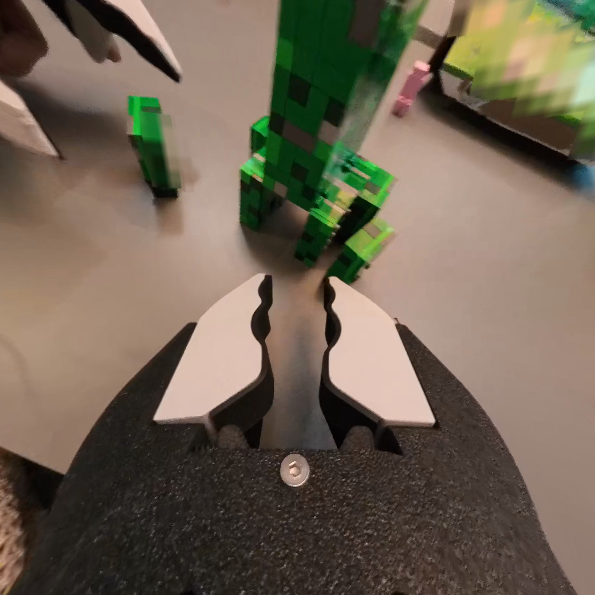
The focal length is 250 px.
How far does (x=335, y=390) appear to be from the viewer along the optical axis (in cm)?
6.9

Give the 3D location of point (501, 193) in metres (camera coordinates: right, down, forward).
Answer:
(0.212, -0.109, 0.260)

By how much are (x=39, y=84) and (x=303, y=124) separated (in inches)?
9.78

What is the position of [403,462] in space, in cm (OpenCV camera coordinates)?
(2.2, 3.3, 5.1)

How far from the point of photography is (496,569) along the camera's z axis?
0.126ft

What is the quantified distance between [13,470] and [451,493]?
0.28 meters

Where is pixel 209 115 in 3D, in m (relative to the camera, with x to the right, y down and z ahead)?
(-0.079, -0.163, 0.222)

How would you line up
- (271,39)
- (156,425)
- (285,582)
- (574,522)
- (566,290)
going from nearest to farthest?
1. (285,582)
2. (156,425)
3. (574,522)
4. (566,290)
5. (271,39)

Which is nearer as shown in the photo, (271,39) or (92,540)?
(92,540)

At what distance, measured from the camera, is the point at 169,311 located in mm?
156

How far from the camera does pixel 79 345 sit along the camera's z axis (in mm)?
140

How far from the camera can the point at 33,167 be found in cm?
17.3

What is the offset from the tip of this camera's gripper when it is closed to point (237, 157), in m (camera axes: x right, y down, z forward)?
(-0.051, -0.109, 0.068)

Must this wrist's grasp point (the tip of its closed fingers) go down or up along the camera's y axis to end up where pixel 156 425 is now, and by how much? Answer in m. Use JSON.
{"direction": "down", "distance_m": 0.041}

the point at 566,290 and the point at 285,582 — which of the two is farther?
the point at 566,290

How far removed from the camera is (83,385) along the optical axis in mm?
133

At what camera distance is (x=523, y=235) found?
0.794ft

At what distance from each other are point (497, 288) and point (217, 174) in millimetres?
252

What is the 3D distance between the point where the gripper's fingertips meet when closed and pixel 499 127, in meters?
0.35

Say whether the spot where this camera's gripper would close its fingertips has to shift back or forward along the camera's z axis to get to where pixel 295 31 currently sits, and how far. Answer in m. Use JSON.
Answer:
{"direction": "back", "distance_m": 0.061}

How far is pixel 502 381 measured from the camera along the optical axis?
181 millimetres

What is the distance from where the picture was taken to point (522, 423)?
0.17 m

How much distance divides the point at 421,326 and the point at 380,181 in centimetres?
10.7

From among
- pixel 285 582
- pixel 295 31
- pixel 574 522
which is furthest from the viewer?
pixel 574 522

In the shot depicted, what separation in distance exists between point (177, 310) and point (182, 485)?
12.5cm

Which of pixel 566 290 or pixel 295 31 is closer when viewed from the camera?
pixel 295 31

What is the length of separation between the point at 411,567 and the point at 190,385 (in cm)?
5.9
